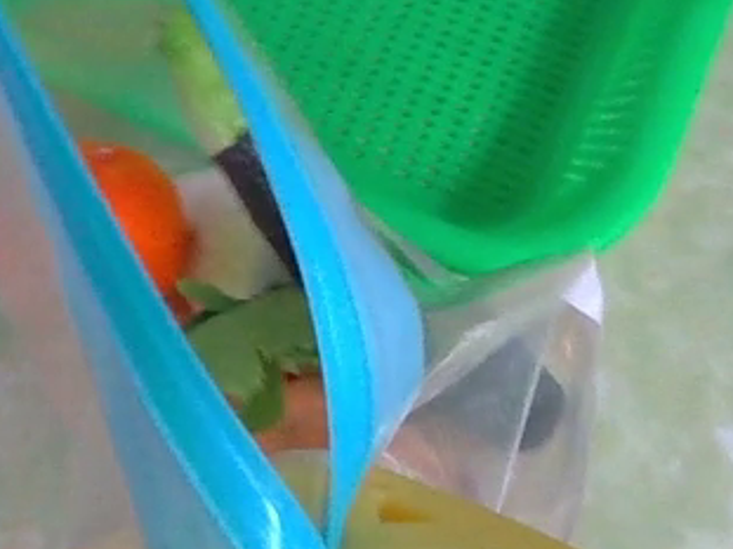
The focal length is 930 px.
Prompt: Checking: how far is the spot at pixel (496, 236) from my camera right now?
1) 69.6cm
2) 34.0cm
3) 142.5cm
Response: 2) 34.0cm

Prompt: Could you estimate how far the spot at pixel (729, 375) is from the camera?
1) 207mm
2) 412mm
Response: 2) 412mm

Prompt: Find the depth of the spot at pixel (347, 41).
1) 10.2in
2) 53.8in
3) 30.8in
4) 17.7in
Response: 4) 17.7in

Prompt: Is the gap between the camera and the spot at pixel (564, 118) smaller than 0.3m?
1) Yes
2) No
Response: 2) No

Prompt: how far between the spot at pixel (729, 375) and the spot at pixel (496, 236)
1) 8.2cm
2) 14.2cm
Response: 2) 14.2cm

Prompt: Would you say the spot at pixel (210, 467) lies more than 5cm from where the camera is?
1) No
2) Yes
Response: 2) Yes

